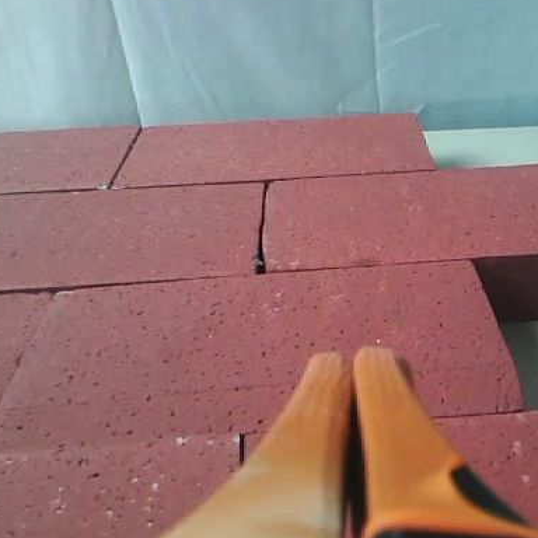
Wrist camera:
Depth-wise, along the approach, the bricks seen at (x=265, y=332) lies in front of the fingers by 20.8cm.
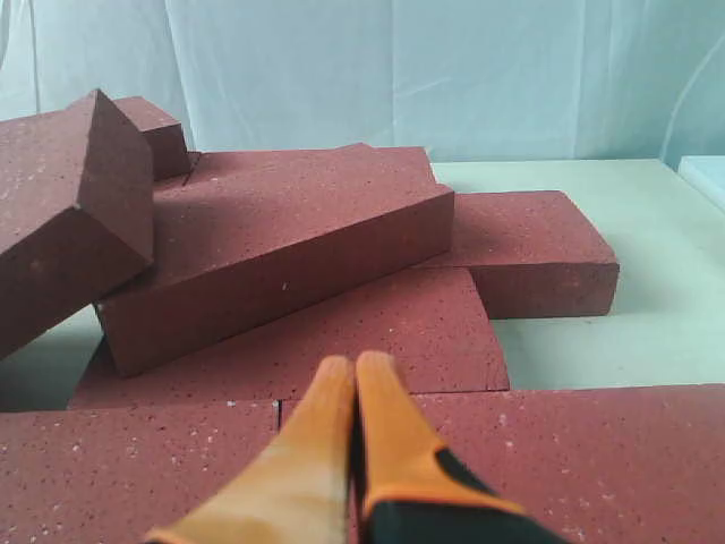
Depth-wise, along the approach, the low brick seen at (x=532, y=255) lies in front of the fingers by 27.9cm.
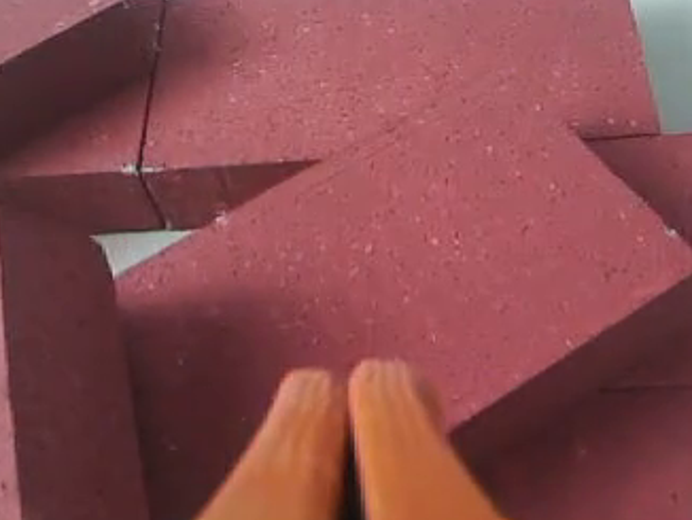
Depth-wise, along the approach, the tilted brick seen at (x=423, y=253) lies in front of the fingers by 24.6cm.
